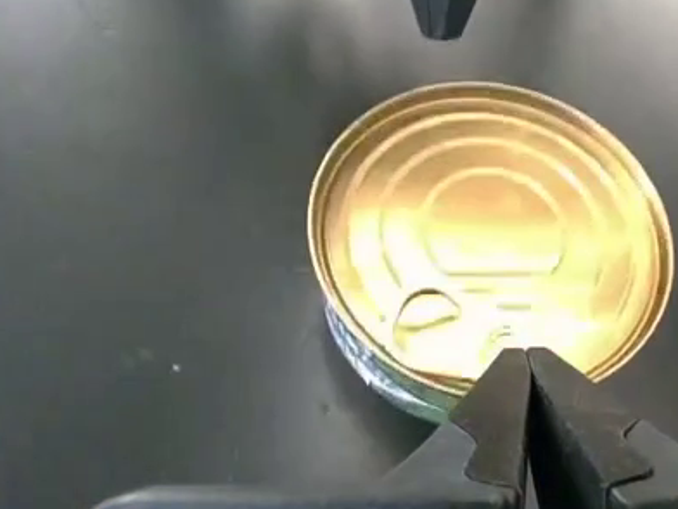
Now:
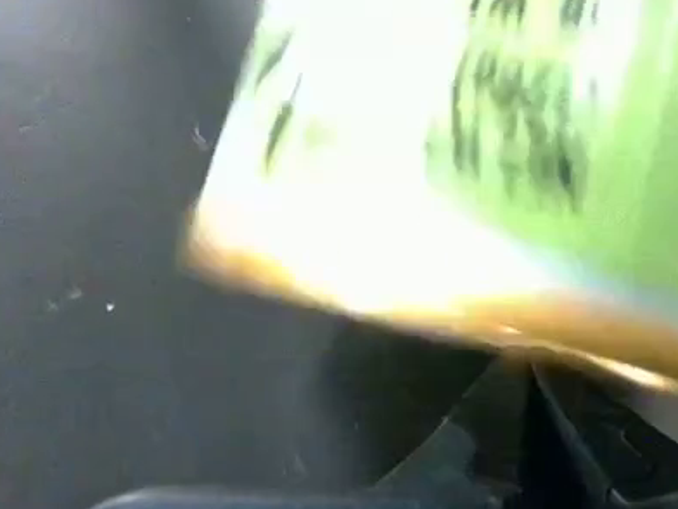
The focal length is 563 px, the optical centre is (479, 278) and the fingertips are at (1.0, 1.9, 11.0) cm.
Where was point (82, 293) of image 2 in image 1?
[155, 354]
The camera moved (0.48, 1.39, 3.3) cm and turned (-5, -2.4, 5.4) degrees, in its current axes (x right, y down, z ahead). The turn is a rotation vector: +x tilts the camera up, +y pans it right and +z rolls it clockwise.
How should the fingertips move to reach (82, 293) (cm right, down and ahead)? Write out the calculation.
In image 1: (155, 354)
Lens distortion: small
With the camera's turn undone = (155, 354) rotated by (5, 2.4, -5.4) degrees = (195, 331)
Shift in x = 195 - 82 = 113 px
Pixels from centre = 195 - 479 = -284 px
Depth = (focal length * move right - pixels from centre * move ahead) / shift = (563 * 0.48 - (-284) * 3.3) / 113 = (270.24 - (-937.2)) / 113 = 1207.44 / 113 = 10.7 cm
Right of the camera: about -7.7 cm
Down from the camera: about 0.3 cm
Offset = (right, down, depth) - fingertips = (-7.7, 0.3, 10.7) - (1.0, 1.9, 11.0) = (-8.7, -1.6, -0.3) cm
Between the fingers? no
